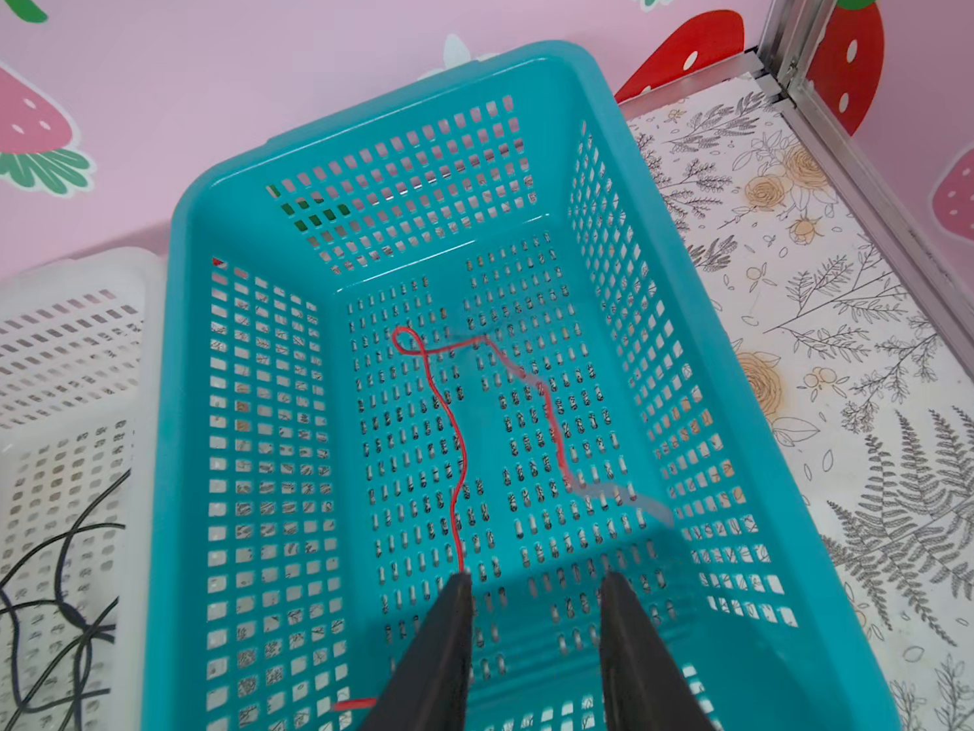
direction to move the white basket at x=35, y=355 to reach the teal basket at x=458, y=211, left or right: right
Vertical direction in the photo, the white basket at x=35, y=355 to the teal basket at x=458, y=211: up.
